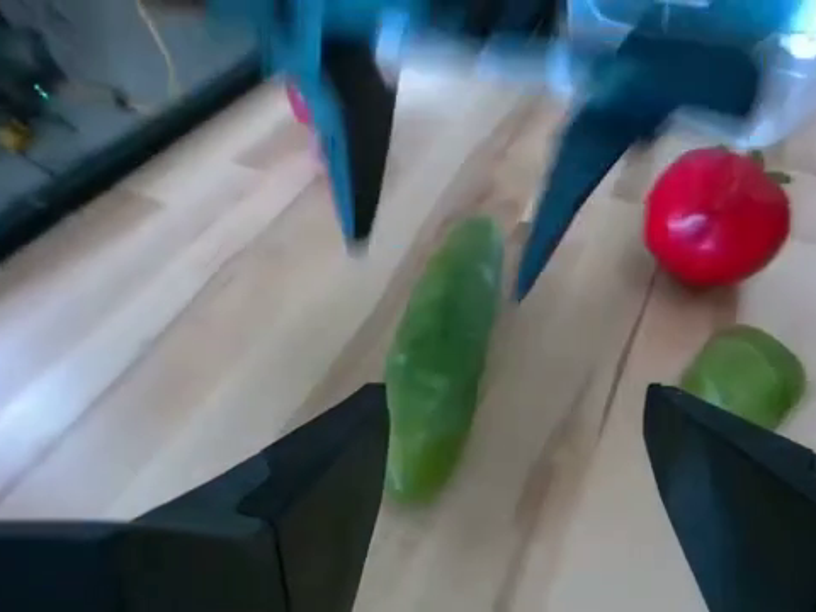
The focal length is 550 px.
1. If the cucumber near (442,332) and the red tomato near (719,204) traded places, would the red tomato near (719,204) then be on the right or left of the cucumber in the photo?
Left
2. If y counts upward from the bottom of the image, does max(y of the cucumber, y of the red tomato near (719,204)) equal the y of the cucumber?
No
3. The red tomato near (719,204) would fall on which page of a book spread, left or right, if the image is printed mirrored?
Left
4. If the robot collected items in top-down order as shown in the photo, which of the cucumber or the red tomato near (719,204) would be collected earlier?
The red tomato
